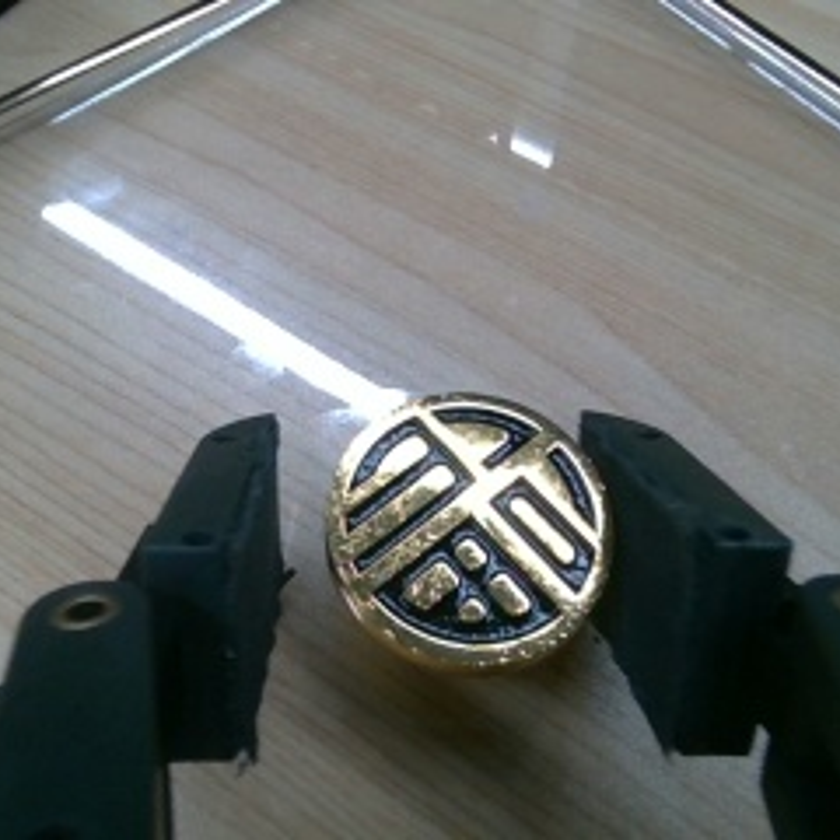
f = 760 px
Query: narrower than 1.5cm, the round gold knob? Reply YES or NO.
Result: NO
